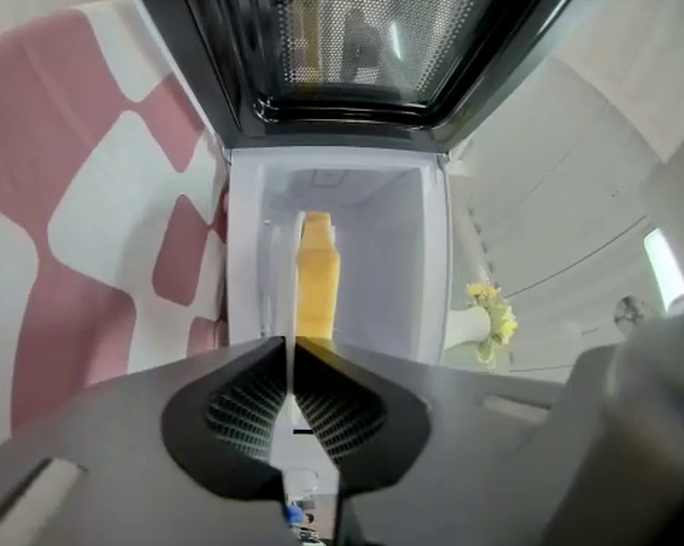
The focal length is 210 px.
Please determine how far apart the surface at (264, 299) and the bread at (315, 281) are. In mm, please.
124 millimeters
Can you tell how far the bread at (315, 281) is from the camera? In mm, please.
116 millimeters
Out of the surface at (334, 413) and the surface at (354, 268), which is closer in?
the surface at (334, 413)
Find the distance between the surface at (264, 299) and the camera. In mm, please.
217 millimeters
